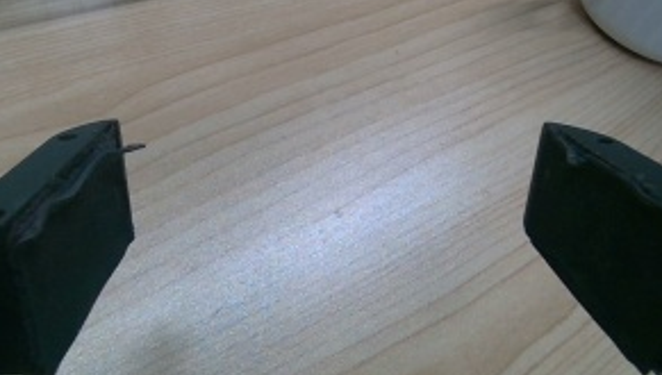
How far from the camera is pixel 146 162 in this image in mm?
160

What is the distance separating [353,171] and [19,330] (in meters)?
0.122

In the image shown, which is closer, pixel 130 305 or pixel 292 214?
pixel 130 305

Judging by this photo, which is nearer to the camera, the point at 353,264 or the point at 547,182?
the point at 547,182

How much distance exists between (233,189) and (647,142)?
173mm

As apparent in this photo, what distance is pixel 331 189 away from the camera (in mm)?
169

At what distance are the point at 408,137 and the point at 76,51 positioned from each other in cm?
13.0

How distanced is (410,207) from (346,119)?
0.042 m

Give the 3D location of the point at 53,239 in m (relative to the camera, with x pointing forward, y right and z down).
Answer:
(0.071, -0.041, 0.008)

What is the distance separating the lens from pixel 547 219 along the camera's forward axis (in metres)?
0.099

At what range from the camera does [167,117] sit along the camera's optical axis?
0.559 ft

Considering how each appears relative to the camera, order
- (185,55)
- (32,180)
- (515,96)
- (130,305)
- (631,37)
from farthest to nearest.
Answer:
(631,37), (515,96), (185,55), (130,305), (32,180)

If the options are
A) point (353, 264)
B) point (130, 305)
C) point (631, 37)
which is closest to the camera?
point (130, 305)

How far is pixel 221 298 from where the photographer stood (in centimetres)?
14.3

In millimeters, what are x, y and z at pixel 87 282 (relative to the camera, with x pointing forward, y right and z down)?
(83, -42, 16)

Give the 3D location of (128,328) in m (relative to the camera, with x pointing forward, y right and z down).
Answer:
(0.133, -0.055, 0.038)

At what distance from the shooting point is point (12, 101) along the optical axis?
16.1cm

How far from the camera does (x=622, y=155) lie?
0.278 ft

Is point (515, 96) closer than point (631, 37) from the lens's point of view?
Yes

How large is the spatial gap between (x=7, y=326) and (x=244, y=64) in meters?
0.142

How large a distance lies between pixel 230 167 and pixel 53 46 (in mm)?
85

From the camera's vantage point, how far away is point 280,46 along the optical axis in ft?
0.654

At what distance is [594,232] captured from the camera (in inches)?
3.37
